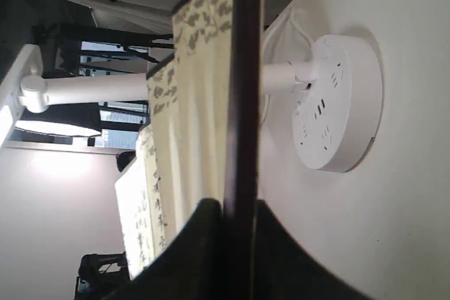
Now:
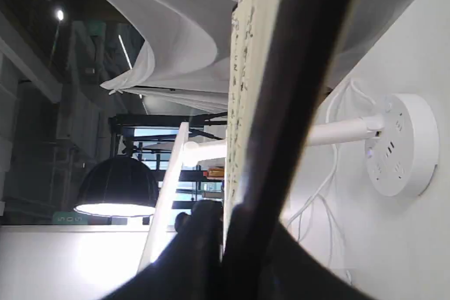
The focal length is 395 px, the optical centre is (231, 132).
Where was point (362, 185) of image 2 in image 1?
[289, 143]
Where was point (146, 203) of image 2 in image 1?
[86, 125]
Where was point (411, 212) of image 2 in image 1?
[335, 189]
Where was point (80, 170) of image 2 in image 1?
hidden
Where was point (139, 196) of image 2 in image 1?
[78, 117]
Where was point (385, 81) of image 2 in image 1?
[330, 16]
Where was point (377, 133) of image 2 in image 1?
[308, 86]
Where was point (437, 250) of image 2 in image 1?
[356, 244]
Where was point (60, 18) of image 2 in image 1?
out of view
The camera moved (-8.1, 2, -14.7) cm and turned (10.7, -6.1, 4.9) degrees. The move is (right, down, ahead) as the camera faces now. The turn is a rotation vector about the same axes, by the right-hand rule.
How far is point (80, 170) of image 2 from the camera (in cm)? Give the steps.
In image 1: hidden, so can't triangulate
Depth ≈ 563.0 cm
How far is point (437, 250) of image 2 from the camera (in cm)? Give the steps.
In image 1: (356, 244)
Lens distortion: small
Corrected for the turn = (356, 244) rotated by (-10.7, 6.1, -4.9) degrees = (429, 322)
Disparity in y = 322 − 250 = 72 px
Pixels from centre = 322 − 132 = 190 px
Depth = (focal length × move down − pixels from centre × move ahead) ÷ disparity = (395 × 2 − 190 × (-14.7)) ÷ 72 = (790 − (-2793)) ÷ 72 = 3583 ÷ 72 = 49.8 cm
